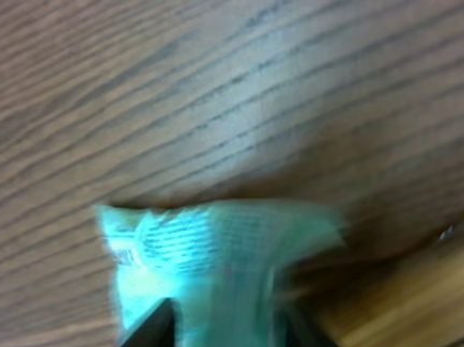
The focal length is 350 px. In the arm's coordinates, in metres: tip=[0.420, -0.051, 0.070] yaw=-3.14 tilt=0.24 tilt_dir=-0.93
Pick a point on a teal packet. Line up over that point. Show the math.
Teal packet: pixel (202, 255)
Where the gripper would land: (250, 233)
Offset right in the picture ≈ -0.023 m
Offset up in the picture ≈ -0.011 m
Picture right, in the arm's axes = (cos(yaw), sin(yaw)) = (cos(-3.14), sin(-3.14)) = (-1.000, -0.002)
Picture up, in the arm's axes = (-sin(yaw), cos(yaw)) = (0.002, -1.000)
Move = offset right × picture right + offset up × picture up = -0.023 × (-1.000, -0.002) + (-0.011) × (0.002, -1.000) = (0.023, 0.011) m
Target = tip + move = (0.420, -0.051) + (0.023, 0.011) = (0.443, -0.040) m
Length of the move = √(0.023² + 0.011²) = 0.025 m
Lined up before moving (within 0.02 m)? 0.025 ≥ 0.02, so no
